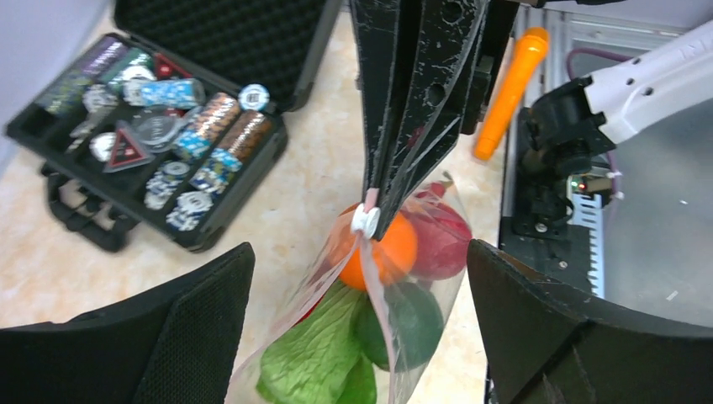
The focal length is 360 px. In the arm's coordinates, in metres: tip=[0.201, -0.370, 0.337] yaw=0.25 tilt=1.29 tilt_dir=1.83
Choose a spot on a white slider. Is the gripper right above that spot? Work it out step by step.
White slider: at (365, 219)
Going straight down, the gripper lands at: (364, 266)
Offset right in the picture ≈ 0.000 m
Offset up in the picture ≈ 0.020 m
Picture right, in the arm's axes = (cos(yaw), sin(yaw)) = (cos(0.25), sin(0.25)) = (0.969, 0.247)
Picture up, in the arm's axes = (-sin(yaw), cos(yaw)) = (-0.247, 0.969)
Move = offset right × picture right + offset up × picture up = 0.000 × (0.969, 0.247) + 0.020 × (-0.247, 0.969) = (-0.005, 0.019) m
New position = tip + move = (0.201, -0.370) + (-0.005, 0.019) = (0.196, -0.351) m
Distance to move = √((-0.005)² + 0.019²) = 0.01965 m
Lined up (within 0.02 m)? 0.01965 < 0.02, so yes
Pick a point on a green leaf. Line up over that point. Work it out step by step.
Green leaf: at (308, 362)
Going straight down, the gripper lands at: (364, 266)
Offset right in the picture ≈ -0.049 m
Offset up in the picture ≈ -0.042 m
Picture right, in the arm's axes = (cos(yaw), sin(yaw)) = (cos(0.25), sin(0.25)) = (0.969, 0.247)
Picture up, in the arm's axes = (-sin(yaw), cos(yaw)) = (-0.247, 0.969)
Move = offset right × picture right + offset up × picture up = -0.049 × (0.969, 0.247) + (-0.042) × (-0.247, 0.969) = (-0.037, -0.053) m
New position = tip + move = (0.201, -0.370) + (-0.037, -0.053) = (0.164, -0.423) m
Distance to move = √((-0.037)² + (-0.053)²) = 0.065 m
Lined up before moving (within 0.02 m)? 0.065 ≥ 0.02, so no
